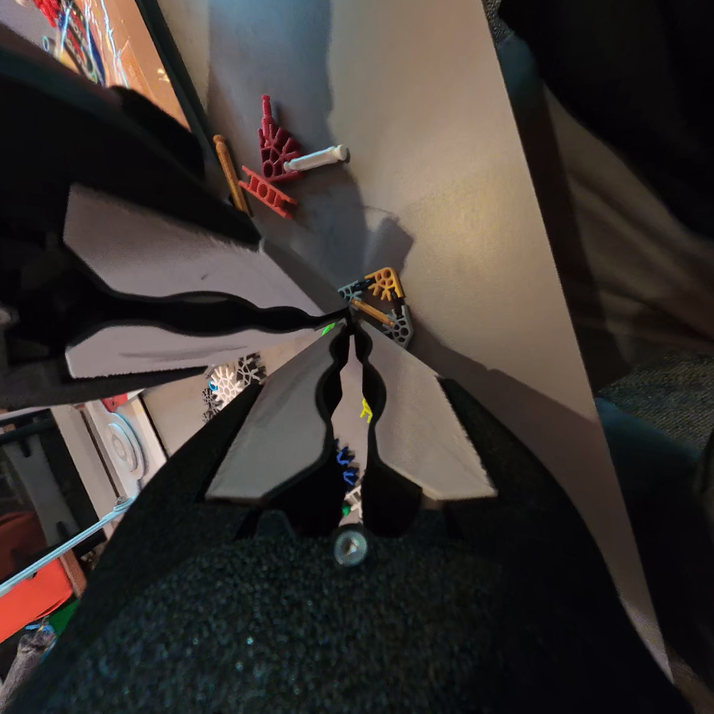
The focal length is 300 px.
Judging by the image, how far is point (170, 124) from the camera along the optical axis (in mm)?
82

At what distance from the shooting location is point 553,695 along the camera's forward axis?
3.7cm

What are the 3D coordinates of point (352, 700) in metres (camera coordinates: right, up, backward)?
(-0.001, -0.042, -0.037)

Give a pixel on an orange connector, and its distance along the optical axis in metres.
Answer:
(386,284), 0.135 metres

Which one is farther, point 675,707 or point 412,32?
point 412,32

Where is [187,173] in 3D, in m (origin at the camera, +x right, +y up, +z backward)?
(-0.039, 0.042, -0.068)

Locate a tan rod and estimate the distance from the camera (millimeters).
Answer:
(373, 313), 143 millimeters

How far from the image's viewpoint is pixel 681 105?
11.1 centimetres

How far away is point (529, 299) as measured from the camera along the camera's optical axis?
11.1 cm

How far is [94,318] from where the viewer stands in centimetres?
8.4

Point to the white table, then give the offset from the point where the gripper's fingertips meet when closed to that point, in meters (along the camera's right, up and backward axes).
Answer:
[444, 193], offset (0.034, 0.048, 0.035)

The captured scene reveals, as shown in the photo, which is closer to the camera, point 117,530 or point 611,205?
point 117,530

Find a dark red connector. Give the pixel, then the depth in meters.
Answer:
(278,150), 0.145 meters

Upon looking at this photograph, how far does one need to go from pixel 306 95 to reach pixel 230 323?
0.11 meters

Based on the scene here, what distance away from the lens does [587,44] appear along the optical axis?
11.9 centimetres

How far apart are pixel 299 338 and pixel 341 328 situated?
5.9 centimetres

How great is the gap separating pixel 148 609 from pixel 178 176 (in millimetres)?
80

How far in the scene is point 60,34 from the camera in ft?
0.65

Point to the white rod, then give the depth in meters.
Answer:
(317, 158), 0.134 meters

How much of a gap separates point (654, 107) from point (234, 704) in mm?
208

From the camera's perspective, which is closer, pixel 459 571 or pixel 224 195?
pixel 459 571

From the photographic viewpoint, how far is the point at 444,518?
0.06 meters
